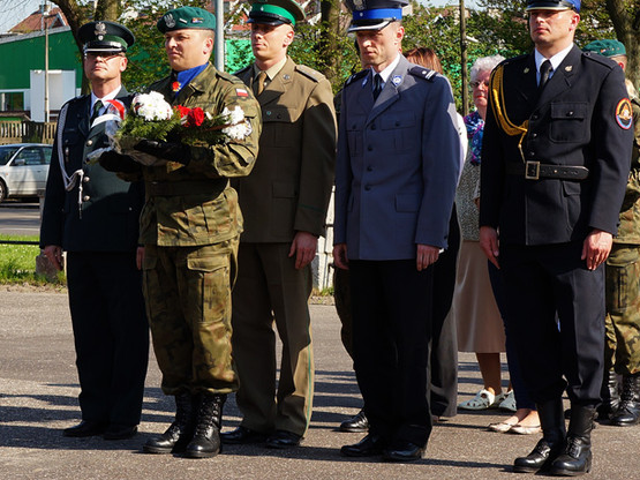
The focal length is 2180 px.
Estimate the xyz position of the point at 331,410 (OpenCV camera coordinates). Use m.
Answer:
(0.07, 1.02, 13.08)

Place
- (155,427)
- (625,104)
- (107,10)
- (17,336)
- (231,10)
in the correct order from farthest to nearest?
(231,10)
(107,10)
(17,336)
(155,427)
(625,104)

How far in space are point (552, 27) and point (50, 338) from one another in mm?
9442

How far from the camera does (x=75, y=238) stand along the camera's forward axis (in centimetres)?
1131

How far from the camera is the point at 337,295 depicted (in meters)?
11.9

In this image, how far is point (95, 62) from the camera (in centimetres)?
1143

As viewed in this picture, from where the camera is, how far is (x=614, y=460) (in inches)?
409

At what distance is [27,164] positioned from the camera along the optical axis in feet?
197

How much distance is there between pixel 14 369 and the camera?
15.5 metres

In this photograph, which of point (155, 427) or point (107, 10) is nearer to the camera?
point (155, 427)

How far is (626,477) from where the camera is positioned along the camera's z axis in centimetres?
971

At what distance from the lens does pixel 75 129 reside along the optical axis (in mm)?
11592

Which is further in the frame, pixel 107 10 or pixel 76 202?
pixel 107 10

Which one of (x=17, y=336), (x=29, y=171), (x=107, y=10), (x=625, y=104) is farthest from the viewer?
(x=29, y=171)

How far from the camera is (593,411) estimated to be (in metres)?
9.94

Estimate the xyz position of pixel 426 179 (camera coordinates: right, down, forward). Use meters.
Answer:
(0.51, -0.29, 10.43)

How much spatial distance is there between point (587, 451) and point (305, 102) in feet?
7.98

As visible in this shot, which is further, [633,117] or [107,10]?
[107,10]

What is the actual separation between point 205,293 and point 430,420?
125 cm

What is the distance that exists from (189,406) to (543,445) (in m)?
1.74

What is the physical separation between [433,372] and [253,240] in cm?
158

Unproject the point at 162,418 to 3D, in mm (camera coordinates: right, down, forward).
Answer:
(-890, 1003, 12267)

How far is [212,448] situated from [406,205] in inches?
58.5
